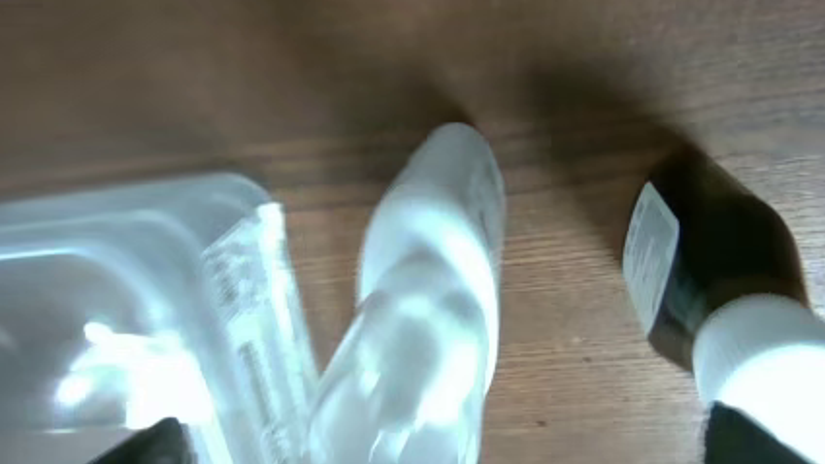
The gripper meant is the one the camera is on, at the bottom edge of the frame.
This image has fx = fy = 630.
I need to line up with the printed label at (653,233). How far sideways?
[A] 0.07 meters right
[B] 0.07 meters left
A

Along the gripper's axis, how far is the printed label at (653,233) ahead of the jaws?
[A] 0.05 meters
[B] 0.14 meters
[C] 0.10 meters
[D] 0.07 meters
C

